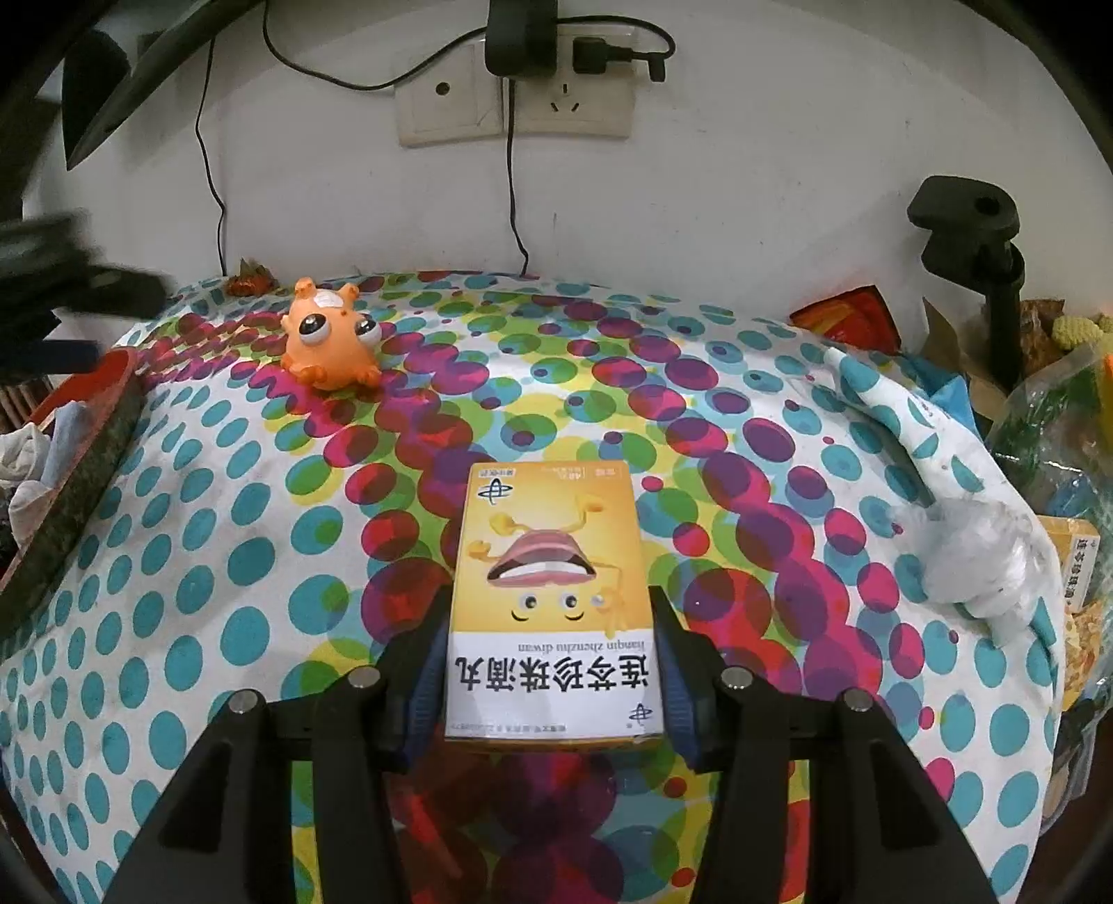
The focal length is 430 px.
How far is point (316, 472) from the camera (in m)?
0.18
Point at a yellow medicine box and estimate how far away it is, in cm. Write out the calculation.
Pixel: (550, 599)
Edge pixels: (451, 607), (649, 602)
Size in the image = √((649 - 451)² + (607 - 602)²) = 198 px
Physical size ≈ 4.9 cm
Distance = focal length · physical size / size in the image = 430 · 4.9 / 198 = 10.6 cm
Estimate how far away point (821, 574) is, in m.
0.14
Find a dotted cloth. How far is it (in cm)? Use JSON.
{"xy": [209, 557], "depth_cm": 14.5}
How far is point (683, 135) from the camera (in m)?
0.20
